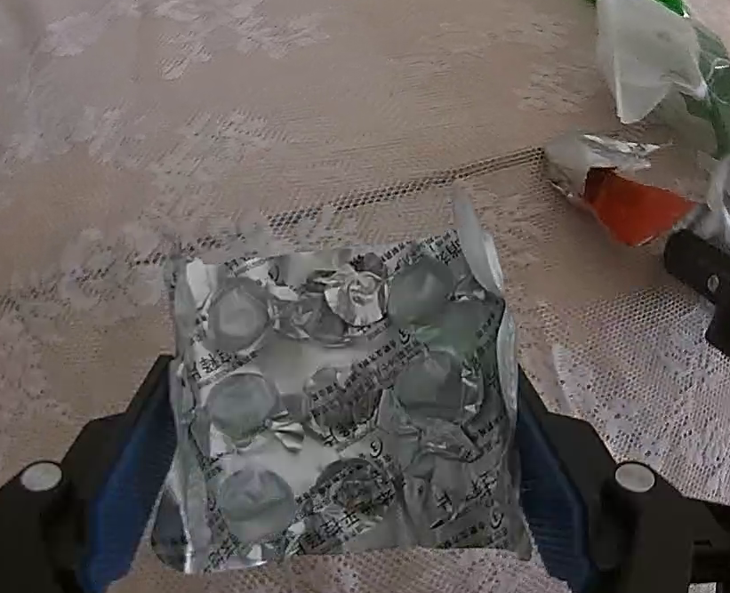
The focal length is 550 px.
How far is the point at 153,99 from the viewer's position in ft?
0.69

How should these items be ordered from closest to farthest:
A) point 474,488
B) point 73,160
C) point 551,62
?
point 474,488, point 73,160, point 551,62

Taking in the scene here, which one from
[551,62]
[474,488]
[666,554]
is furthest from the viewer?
[551,62]

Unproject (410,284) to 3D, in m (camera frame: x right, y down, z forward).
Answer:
(0.010, -0.003, 0.125)

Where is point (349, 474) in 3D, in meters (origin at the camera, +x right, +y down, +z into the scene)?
(-0.003, 0.039, 0.116)

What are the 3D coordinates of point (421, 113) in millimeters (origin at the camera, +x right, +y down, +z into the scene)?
(25, -79, 227)

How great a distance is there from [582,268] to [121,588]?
0.696 ft

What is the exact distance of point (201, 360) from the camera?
4.72 inches

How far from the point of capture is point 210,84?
0.22 m

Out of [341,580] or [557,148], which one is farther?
[557,148]

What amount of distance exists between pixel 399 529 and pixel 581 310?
0.430 feet

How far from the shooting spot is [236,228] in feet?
0.65

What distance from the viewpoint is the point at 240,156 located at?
208 mm

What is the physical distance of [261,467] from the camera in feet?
0.38

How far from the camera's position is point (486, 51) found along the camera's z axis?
0.24m

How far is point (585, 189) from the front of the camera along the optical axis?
20.6cm

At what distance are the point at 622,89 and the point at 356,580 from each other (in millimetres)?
219

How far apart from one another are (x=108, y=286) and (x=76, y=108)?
0.286 ft

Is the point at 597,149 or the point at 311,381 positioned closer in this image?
the point at 311,381

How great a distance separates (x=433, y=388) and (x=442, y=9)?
21.4 centimetres

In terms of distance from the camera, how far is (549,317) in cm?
20.5

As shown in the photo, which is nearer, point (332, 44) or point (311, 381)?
point (311, 381)

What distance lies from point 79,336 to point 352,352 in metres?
0.11
